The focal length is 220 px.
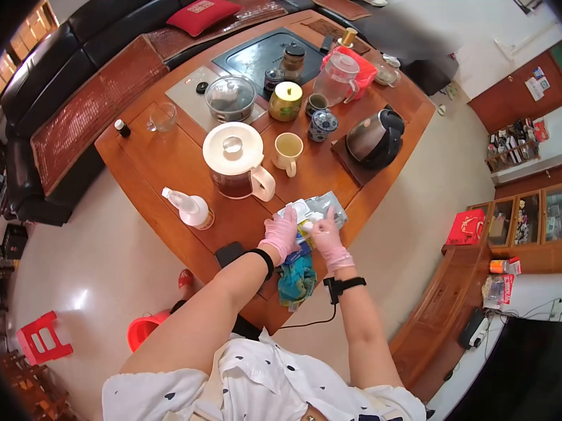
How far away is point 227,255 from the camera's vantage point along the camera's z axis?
59.7cm

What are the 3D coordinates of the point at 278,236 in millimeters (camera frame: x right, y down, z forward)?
(-7, 62, 518)

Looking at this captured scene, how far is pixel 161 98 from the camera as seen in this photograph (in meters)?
0.65

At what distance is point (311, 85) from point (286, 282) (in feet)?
2.21

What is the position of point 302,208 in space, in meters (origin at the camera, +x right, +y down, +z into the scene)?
(0.061, -0.007, 0.626)

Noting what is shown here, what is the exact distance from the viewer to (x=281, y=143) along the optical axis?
0.59 meters

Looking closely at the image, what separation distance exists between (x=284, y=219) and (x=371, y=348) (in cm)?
38.4

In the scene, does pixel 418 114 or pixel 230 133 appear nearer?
pixel 230 133

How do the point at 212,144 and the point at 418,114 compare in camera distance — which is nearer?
the point at 212,144

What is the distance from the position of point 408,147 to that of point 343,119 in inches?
12.51

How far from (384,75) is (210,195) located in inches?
36.33

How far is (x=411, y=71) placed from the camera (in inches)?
54.76

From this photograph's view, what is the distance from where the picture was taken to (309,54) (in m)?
0.82

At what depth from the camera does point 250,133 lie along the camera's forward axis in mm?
460

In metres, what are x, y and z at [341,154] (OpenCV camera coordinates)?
(0.210, -0.198, 0.719)

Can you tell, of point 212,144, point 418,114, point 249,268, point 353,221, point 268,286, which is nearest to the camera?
point 249,268

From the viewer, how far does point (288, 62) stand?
26.42 inches

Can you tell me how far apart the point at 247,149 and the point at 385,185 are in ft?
1.73

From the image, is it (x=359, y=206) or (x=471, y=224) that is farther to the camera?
(x=471, y=224)

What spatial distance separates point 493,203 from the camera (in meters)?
1.28

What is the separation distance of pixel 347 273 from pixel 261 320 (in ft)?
1.04

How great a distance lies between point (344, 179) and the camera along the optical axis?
0.71m

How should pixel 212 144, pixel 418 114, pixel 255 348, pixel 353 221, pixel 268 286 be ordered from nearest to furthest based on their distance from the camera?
1. pixel 255 348
2. pixel 212 144
3. pixel 268 286
4. pixel 353 221
5. pixel 418 114
